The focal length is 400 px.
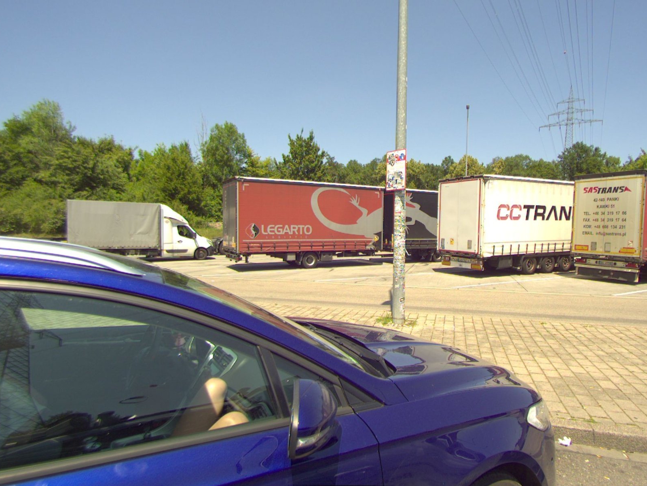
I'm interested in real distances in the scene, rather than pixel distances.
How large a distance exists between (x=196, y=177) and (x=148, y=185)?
4930mm

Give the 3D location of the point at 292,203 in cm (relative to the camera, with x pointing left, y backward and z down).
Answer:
(145, -1870, -174)

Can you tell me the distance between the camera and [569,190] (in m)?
15.6

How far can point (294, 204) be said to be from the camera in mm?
18779

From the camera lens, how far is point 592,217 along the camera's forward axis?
14999 millimetres

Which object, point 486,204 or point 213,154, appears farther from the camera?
point 213,154

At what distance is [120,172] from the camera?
42.5m

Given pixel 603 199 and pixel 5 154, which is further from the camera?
pixel 5 154

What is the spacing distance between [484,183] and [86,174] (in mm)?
36277

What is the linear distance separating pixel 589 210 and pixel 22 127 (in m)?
53.9

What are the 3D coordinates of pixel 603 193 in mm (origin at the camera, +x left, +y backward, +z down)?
(-10704, -14614, -1809)

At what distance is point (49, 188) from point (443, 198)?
35380 millimetres

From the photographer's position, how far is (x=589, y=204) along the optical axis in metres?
15.1

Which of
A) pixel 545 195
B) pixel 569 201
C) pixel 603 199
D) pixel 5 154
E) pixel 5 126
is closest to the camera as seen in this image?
pixel 603 199

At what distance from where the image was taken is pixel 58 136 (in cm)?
4330

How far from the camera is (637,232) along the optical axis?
13.6 meters

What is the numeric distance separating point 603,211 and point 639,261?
3703mm

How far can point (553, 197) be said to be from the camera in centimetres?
1754

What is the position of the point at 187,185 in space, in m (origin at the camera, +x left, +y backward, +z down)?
(12.48, -37.62, -5.06)

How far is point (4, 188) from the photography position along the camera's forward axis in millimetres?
39960

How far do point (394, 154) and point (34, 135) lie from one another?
47583 millimetres

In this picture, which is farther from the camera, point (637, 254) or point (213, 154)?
point (213, 154)

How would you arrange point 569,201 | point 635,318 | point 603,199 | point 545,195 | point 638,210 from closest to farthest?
1. point 635,318
2. point 638,210
3. point 603,199
4. point 569,201
5. point 545,195
